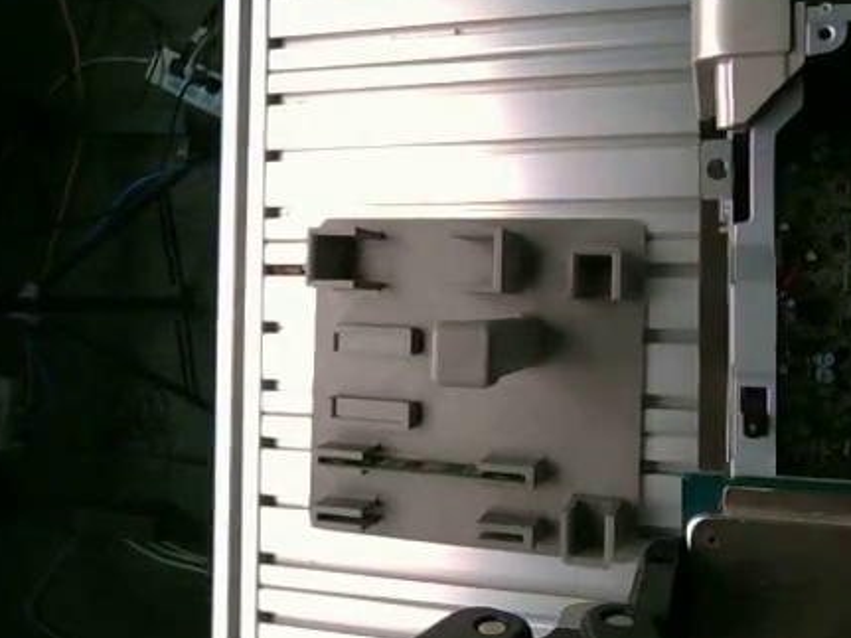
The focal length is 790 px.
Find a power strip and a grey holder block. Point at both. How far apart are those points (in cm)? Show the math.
Power strip: pixel (160, 74), depth: about 155.3 cm
Grey holder block: pixel (476, 354), depth: about 31.3 cm
Gap in the image plane: about 82.0 cm
Depth gap = 155.3 - 31.3 = 124.0 cm
Distance = sqrt(gap in the image plane^2 + depth gap^2) = sqrt(82.0^2 + 124.0^2) = 148.7 cm
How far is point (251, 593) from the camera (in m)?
0.44
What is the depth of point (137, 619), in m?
1.55
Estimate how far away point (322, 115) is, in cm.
45.8
